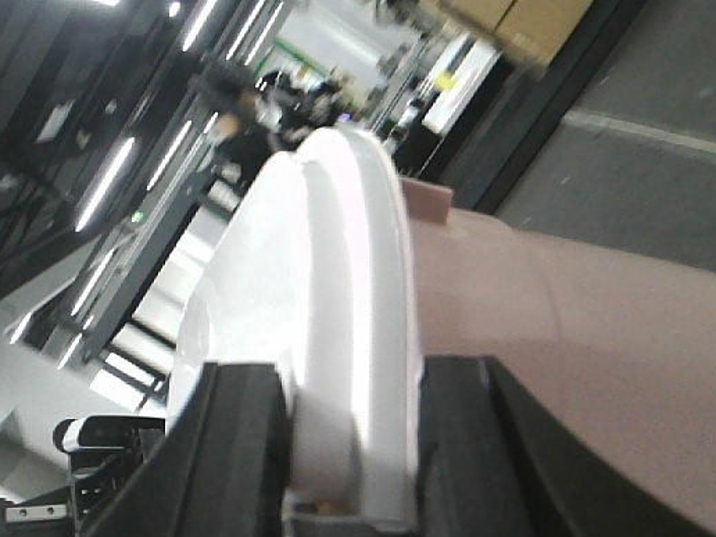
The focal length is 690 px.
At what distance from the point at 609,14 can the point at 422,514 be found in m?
0.971

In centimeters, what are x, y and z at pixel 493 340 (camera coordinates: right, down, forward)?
(2.6, 1.4, 13.7)

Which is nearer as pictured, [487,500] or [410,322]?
[487,500]

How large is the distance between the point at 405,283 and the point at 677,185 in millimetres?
661

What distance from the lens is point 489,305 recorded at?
0.146m

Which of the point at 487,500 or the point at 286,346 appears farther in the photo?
the point at 286,346

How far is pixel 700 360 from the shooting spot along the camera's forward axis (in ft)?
0.505

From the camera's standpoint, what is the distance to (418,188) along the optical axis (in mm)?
167

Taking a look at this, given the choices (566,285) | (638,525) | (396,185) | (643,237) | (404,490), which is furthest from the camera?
(643,237)

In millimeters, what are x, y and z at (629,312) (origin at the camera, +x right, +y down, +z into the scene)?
(61, 10, 159)

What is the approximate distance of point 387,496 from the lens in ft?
0.327

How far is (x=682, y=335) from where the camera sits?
0.159 metres

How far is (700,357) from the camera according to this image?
15.5 centimetres

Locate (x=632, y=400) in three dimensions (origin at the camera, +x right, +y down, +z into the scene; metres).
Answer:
(0.055, 0.026, 0.142)

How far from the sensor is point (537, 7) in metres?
0.940

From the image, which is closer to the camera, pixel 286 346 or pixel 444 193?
pixel 286 346

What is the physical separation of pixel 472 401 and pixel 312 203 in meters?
0.047

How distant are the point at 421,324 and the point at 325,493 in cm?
3.5

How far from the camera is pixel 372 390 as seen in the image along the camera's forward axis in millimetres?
105

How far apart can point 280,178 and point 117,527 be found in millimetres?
96

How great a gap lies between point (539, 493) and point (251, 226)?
116 mm

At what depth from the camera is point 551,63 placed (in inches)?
37.50

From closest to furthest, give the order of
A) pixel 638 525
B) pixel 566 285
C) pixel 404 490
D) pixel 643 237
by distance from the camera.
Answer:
pixel 638 525 → pixel 404 490 → pixel 566 285 → pixel 643 237
